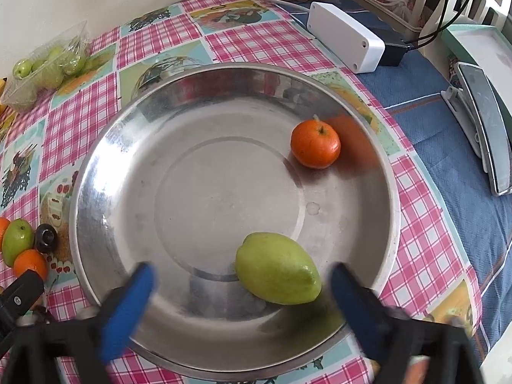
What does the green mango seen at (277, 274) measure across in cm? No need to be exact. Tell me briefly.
Maybe 4 centimeters.
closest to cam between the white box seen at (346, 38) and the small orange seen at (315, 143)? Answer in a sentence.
The small orange is nearer.
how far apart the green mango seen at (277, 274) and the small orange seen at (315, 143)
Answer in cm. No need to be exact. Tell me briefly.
About 9 centimeters.
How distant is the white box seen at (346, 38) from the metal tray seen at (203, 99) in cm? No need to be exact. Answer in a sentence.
It comes to 18 centimeters.
